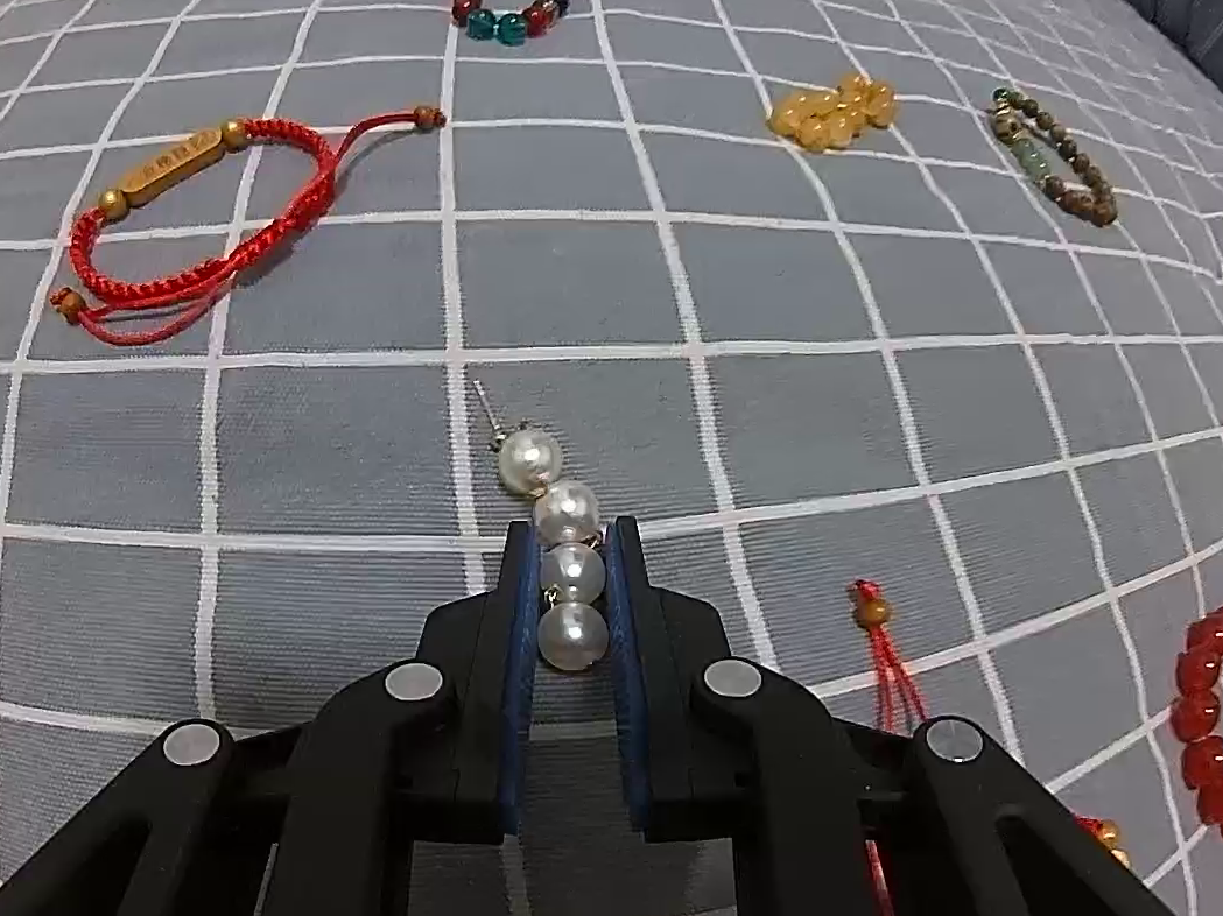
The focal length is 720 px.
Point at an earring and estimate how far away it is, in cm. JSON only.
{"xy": [570, 634], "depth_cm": 11.4}
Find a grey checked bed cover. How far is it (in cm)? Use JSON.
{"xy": [867, 361], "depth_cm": 15.8}
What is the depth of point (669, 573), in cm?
12.6
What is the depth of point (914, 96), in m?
0.235
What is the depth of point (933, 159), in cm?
21.2
